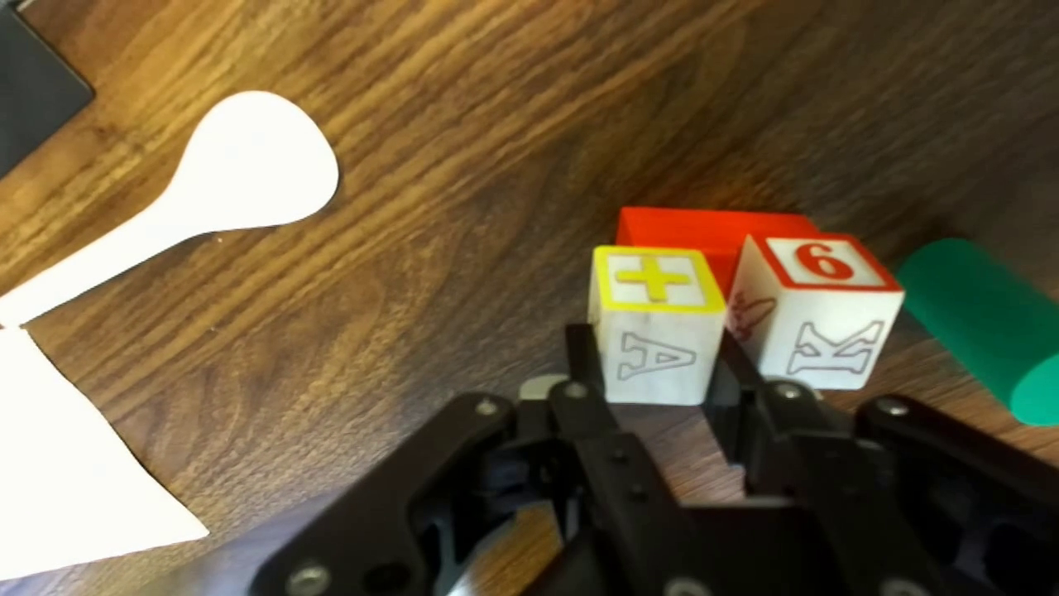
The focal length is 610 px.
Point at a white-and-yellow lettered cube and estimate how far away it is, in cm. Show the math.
Pixel: (656, 303)
Endpoints: (653, 403), (659, 248)
Apparent span = sqrt((659 - 653)**2 + (403 - 248)**2) = 155 px
Real span ~ 4.0 cm
Distance from the camera = focal length * real span / apparent span = 610 * 4.0 / 155 = 15.7 cm
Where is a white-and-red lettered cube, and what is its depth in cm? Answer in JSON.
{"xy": [814, 299], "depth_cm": 14.2}
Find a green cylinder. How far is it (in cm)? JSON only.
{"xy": [976, 305], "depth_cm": 17.6}
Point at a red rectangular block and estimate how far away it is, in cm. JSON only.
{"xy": [652, 226], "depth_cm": 18.1}
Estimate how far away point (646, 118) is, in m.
0.178
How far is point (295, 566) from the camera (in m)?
0.081
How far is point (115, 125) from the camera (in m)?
0.178
